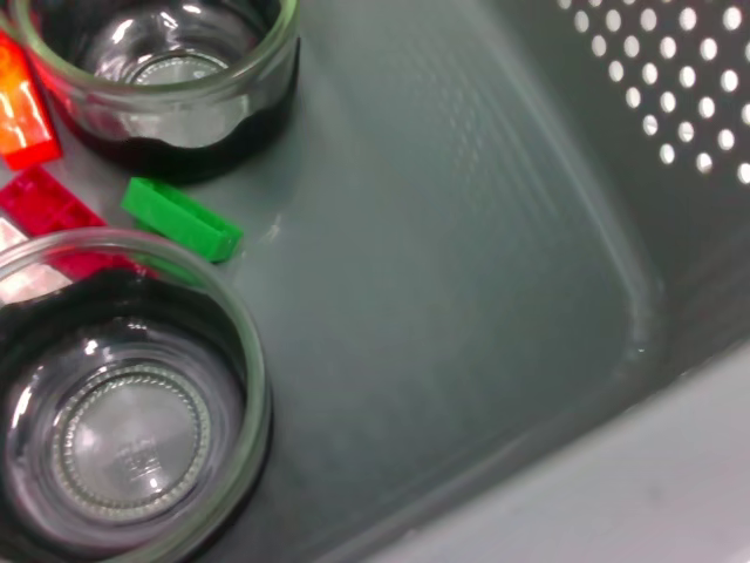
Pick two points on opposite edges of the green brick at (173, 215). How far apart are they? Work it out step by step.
True size ≈ 3.5 cm
Edge pixels: (125, 191), (237, 248)
Apparent size = √((237 - 125)² + (248 - 191)²) = 126 px
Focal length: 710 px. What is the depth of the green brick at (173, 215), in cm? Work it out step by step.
Distance from the camera = focal length × true size / apparent size = 710 × 3.5 / 126 = 19.7 cm
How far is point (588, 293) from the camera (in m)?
0.22
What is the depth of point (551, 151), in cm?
23.7
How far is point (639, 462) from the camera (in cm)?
20.3
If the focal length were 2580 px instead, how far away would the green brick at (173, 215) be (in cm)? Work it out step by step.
Distance from the camera = focal length × true size / apparent size = 2580 × 3.5 / 126 = 71.7 cm
